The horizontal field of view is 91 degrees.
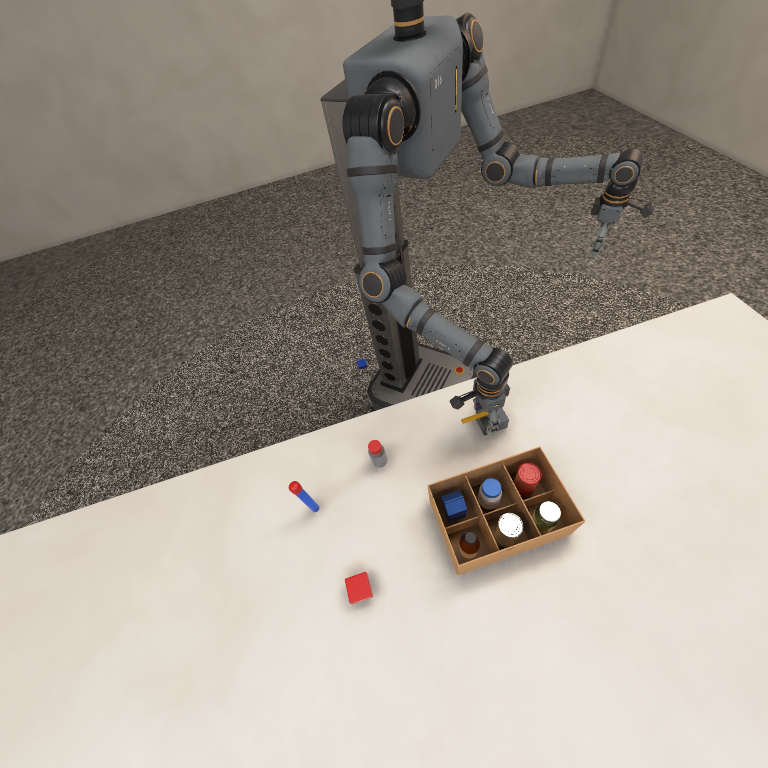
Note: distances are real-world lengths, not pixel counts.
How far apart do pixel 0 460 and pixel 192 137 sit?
2.882 meters

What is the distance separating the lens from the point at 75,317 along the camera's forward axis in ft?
9.600

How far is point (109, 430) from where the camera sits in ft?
7.344

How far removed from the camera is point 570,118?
11.839 ft

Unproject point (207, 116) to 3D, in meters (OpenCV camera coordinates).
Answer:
(-1.507, -2.284, 3.196)

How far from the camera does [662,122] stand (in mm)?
3312

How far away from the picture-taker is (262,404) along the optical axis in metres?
2.186

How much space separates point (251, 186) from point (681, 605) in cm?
427.0

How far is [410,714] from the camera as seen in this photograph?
28.76 inches

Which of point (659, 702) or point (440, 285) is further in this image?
point (440, 285)

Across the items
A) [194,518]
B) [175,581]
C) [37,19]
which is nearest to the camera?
[175,581]

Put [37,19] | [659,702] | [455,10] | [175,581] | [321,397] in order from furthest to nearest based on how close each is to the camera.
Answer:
[455,10]
[37,19]
[321,397]
[175,581]
[659,702]

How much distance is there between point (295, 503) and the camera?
1005mm

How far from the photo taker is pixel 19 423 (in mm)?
2374

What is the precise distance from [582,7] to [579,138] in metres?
1.160

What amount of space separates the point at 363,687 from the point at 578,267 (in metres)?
2.550

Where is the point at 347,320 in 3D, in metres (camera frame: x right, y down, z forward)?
(-0.242, -0.421, 2.480)

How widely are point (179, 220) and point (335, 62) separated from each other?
196.7 centimetres

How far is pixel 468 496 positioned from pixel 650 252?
2434 millimetres

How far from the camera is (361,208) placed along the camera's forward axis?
78.1 centimetres

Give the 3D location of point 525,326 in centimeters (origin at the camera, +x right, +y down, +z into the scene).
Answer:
(84.6, -34.4, 223.7)

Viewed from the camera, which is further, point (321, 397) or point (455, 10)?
point (455, 10)

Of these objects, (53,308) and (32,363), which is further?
(53,308)
